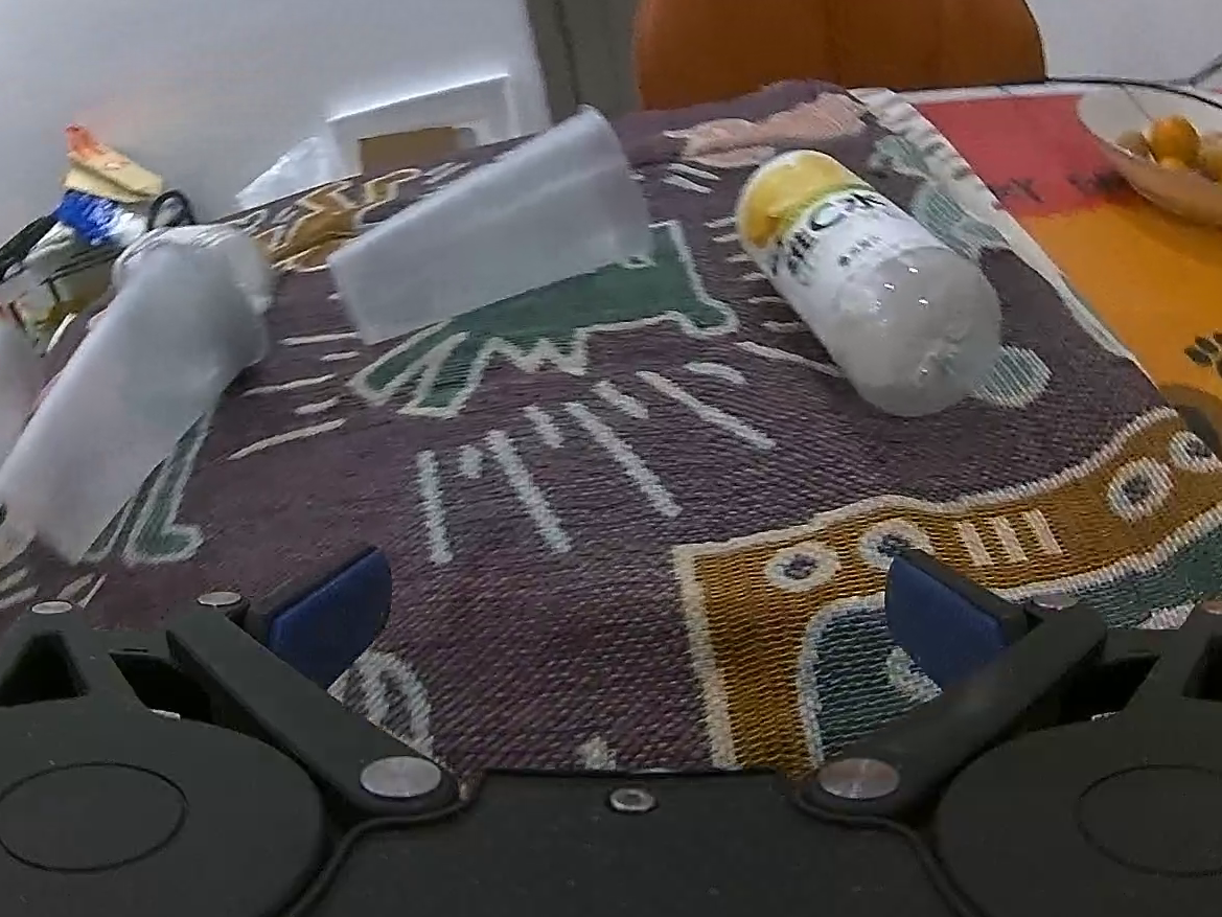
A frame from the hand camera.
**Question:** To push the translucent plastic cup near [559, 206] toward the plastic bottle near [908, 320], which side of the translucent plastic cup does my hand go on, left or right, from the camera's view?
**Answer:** left

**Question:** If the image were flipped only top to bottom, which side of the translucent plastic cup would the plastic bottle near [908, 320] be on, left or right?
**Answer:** right

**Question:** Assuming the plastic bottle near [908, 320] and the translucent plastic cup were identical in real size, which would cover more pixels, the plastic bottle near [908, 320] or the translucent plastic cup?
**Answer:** the plastic bottle

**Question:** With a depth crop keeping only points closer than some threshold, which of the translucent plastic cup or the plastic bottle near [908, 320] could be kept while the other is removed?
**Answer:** the plastic bottle

